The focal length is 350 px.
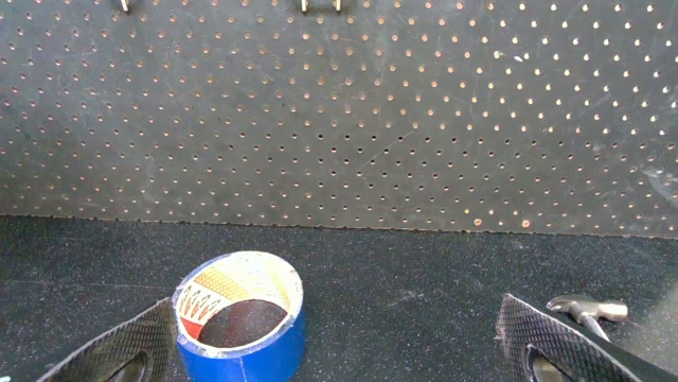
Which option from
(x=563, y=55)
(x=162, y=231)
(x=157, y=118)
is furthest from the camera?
(x=162, y=231)

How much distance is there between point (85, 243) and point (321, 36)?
0.32 meters

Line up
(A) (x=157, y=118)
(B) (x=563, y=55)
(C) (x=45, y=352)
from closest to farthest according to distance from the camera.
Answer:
(C) (x=45, y=352)
(B) (x=563, y=55)
(A) (x=157, y=118)

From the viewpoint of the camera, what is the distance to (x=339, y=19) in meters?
0.29

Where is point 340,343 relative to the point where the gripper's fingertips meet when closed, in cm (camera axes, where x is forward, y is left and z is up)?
(16.0, -0.2, -8.1)

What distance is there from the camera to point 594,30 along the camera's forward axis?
28.1 cm

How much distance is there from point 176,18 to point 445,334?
0.34 metres

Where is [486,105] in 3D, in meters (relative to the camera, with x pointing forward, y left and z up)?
(0.314, -0.136, 0.080)

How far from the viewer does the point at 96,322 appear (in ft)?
0.90

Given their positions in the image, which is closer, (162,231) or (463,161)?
(463,161)

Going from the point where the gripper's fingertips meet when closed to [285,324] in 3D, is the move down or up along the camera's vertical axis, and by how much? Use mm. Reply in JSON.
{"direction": "down", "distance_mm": 53}

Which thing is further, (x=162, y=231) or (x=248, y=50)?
(x=162, y=231)

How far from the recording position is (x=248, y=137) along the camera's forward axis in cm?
34.1

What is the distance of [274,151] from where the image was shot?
1.135 ft

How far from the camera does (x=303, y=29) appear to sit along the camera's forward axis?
294 mm

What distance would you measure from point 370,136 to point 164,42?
7.99 inches

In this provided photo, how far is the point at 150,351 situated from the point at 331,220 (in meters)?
0.30

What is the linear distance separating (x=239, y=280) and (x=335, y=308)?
0.08 metres

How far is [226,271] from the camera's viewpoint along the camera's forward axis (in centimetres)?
26.9

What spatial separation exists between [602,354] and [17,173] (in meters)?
0.51

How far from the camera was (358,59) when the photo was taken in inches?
11.90

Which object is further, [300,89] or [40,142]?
[40,142]

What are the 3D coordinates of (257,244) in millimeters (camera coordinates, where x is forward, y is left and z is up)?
(359, 82, -52)

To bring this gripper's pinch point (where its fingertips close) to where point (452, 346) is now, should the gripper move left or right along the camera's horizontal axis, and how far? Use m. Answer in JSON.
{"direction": "right", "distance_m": 0.086}

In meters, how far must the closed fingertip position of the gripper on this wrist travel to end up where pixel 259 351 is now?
0.13

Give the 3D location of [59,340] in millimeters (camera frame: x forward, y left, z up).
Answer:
(261, 210, -110)

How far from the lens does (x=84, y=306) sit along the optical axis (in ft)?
0.94
